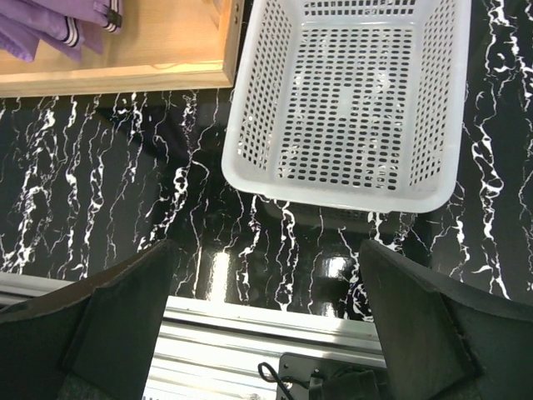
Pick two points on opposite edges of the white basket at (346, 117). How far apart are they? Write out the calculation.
Real span: about 26.6 cm
Edge pixels: (235, 89), (462, 109)
Span in the image = sqrt((462 - 235)^2 + (109 - 89)^2) = 228 px
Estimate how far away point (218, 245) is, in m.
0.495
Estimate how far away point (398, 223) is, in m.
0.444
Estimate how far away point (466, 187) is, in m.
0.434
